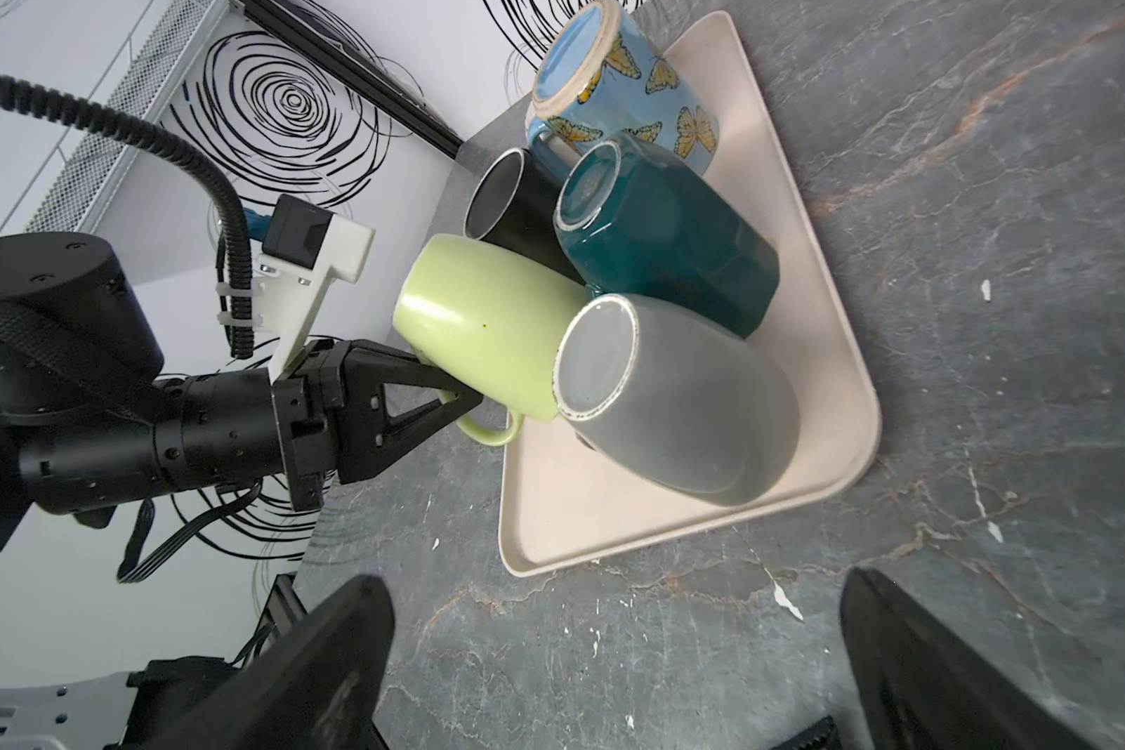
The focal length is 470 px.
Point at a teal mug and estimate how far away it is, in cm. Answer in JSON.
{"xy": [670, 236], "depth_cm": 21.9}
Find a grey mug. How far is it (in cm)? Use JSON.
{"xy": [684, 410], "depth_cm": 18.6}
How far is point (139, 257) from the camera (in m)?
0.62
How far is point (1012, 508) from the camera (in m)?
0.17
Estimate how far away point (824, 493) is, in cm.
19.8
